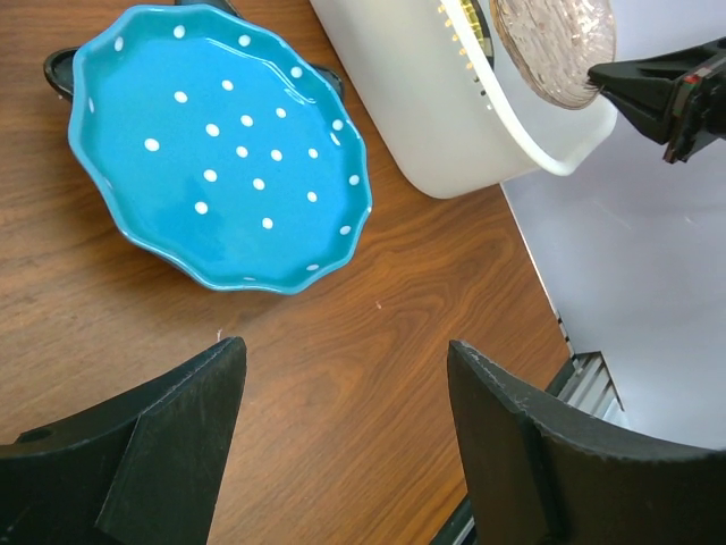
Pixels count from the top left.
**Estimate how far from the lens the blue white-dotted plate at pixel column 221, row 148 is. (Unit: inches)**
Approx. 11.2 in

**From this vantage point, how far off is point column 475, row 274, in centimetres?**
Approx. 51.0 cm

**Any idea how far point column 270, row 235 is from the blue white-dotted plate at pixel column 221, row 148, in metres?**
Approx. 0.064 m

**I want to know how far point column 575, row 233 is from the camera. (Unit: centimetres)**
Approx. 59.8 cm

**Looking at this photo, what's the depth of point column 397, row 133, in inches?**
Approx. 16.7 in

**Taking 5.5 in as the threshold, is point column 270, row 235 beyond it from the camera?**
Yes

